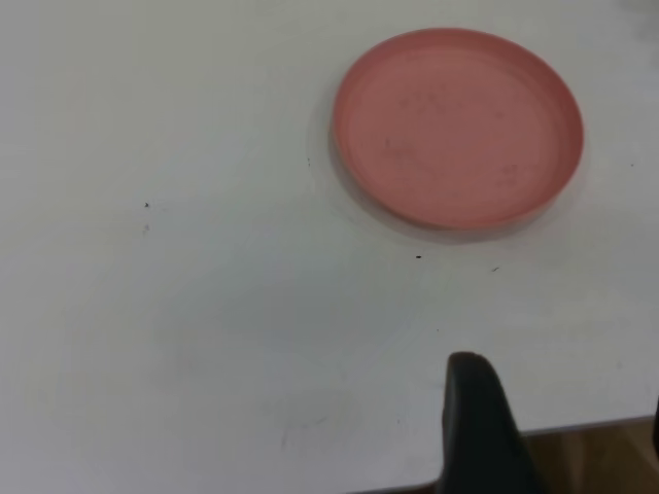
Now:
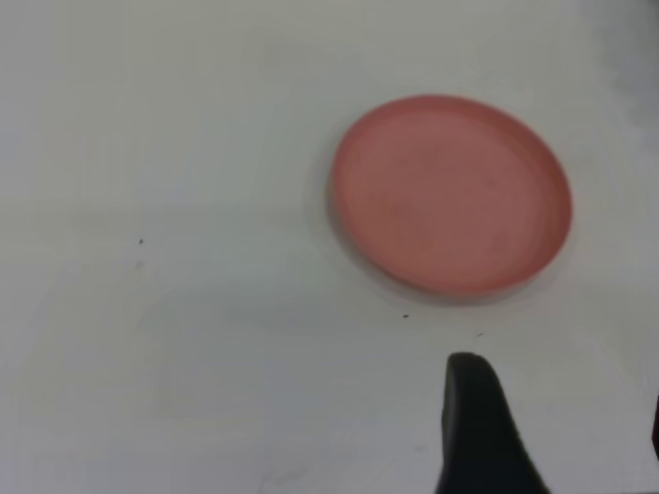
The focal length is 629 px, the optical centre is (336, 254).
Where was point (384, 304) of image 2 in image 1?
[396, 246]
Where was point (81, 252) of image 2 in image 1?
[88, 221]
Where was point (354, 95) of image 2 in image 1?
[349, 38]
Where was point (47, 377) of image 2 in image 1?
[66, 345]
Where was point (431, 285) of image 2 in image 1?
[443, 223]
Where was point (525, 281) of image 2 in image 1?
[540, 210]
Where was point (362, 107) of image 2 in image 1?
[359, 50]
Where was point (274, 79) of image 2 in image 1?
[266, 30]
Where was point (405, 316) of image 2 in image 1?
[418, 257]
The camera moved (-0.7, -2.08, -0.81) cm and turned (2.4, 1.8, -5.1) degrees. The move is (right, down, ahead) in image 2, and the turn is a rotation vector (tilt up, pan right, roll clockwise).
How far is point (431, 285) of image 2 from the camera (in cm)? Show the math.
In image 1: (443, 223)
Lens distortion: small
With the camera's turn undone = (443, 223) rotated by (-2.4, -1.8, 5.1) degrees = (424, 258)
Disparity in y = 258 - 285 = -27 px
Pixels from centre = 258 - 254 = 4 px
Depth = (focal length · move down - pixels from centre · move ahead) / disparity = (629 · (-2.08) - 4 · (-0.81)) / (-27) = (-1308.32 - (-3.24)) / (-27) = -1305.08 / (-27) = 48.3 cm
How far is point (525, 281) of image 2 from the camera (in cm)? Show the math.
In image 1: (540, 210)
Lens distortion: small
With the camera's turn undone = (540, 210) rotated by (-2.4, -1.8, 5.1) degrees = (520, 254)
Disparity in y = 254 - 281 = -27 px
Pixels from centre = 254 - 254 = 0 px
Depth = (focal length · move down - pixels from centre · move ahead) / disparity = (629 · (-2.08) - 0 · (-0.81)) / (-27) = (-1308.32 - 0) / (-27) = -1308.32 / (-27) = 48.5 cm
